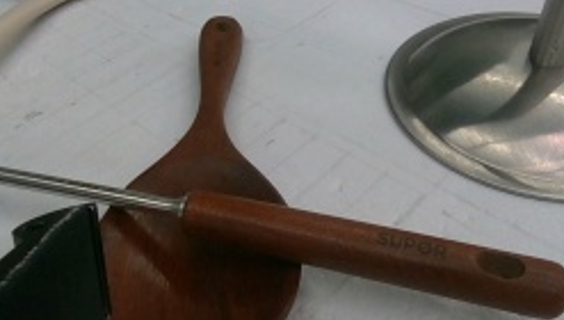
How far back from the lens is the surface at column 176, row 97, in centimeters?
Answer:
26.3 centimeters.
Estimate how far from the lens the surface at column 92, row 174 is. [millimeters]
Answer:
225 millimeters.
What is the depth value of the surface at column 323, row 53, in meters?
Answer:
0.282 meters.
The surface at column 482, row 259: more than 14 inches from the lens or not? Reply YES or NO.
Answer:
NO.
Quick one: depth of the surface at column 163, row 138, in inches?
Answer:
9.4 inches.
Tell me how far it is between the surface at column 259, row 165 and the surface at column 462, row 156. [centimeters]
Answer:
8.8 centimeters.
